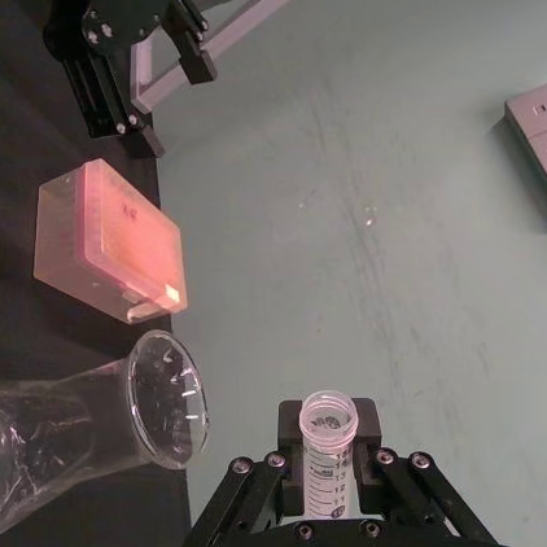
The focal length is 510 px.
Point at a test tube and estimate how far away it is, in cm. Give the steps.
Location: (327, 414)
Edge pixels: (303, 454), (351, 454)
Size in pixels = 351 − 303 = 48 px
Actual size ≈ 1.4 cm
Depth = focal length × actual size / size in pixels = 510 × 1.4 / 48 = 14.9 cm
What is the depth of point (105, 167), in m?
0.372
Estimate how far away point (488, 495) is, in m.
0.646
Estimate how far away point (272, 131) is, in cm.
99.0
